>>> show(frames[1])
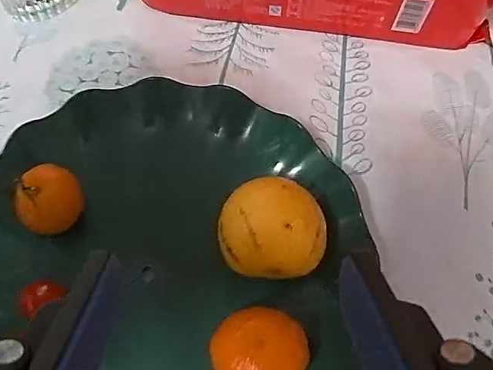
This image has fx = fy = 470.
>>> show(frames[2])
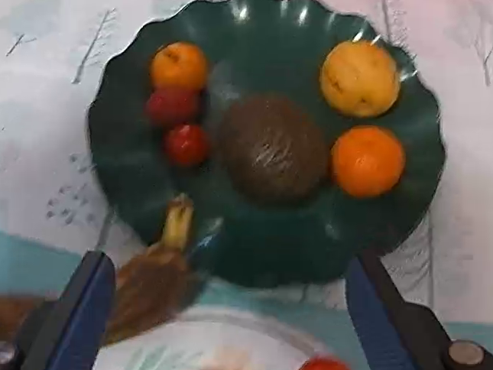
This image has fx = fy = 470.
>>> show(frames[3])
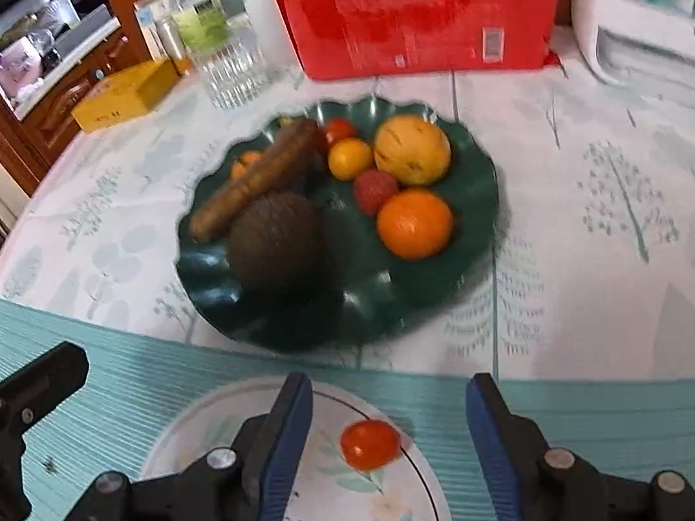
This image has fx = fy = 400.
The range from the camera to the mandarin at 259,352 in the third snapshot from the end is 19.7 centimetres.
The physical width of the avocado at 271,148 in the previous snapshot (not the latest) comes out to 5.7 centimetres.
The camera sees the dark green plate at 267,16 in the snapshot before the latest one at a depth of 37.3 centimetres.
